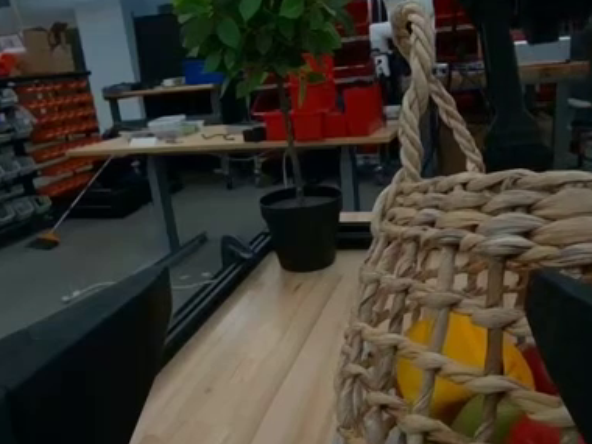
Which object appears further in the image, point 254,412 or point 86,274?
point 86,274

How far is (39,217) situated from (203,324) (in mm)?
4341

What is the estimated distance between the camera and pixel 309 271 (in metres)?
0.71

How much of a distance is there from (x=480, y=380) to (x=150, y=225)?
421.7cm

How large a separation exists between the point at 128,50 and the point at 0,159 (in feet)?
5.96

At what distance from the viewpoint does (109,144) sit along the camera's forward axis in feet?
10.04

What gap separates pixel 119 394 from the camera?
0.08 m

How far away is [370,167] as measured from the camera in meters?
4.03

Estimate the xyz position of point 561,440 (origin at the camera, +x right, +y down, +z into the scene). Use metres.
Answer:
(0.072, 0.059, 0.136)

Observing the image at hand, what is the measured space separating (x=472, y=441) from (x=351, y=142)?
2.26 m

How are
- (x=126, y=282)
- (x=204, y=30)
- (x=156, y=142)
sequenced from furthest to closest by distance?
(x=156, y=142) > (x=204, y=30) > (x=126, y=282)

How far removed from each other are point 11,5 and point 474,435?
21.301 ft

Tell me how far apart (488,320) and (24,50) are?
5.14 metres

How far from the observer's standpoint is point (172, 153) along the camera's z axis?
2740 mm

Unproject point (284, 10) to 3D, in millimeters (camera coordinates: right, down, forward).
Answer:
(-13, -235, 551)

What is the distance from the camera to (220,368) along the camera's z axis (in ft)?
1.67

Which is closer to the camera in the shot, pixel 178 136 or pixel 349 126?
pixel 349 126

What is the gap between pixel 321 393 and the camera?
0.45 meters

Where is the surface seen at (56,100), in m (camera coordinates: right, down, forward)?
(-2.228, -1.136, 4.730)

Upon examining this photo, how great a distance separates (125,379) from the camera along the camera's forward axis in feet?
0.28

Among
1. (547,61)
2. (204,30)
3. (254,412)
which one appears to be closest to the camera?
(254,412)

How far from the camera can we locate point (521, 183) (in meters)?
0.17

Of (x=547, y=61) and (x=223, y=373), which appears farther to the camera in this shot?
(x=547, y=61)
